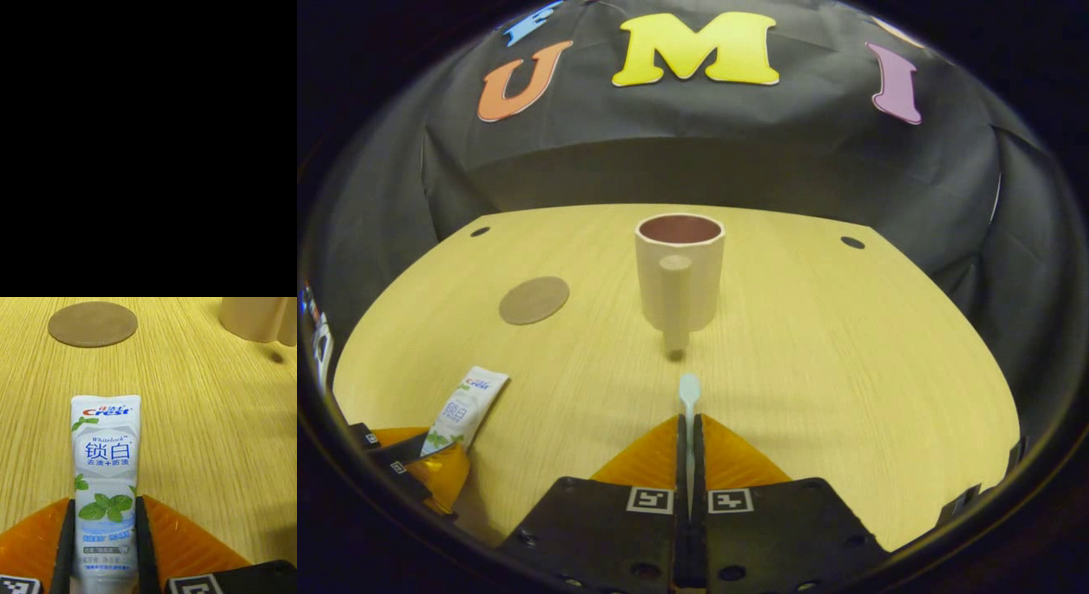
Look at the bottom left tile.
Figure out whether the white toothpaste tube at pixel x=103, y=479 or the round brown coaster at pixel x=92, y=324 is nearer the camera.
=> the white toothpaste tube
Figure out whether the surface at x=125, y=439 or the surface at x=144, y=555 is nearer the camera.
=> the surface at x=144, y=555
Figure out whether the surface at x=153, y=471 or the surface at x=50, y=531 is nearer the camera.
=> the surface at x=50, y=531
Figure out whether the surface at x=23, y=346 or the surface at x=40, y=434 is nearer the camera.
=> the surface at x=40, y=434
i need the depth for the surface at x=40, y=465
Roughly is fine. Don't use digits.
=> one hundred sixty-two millimetres
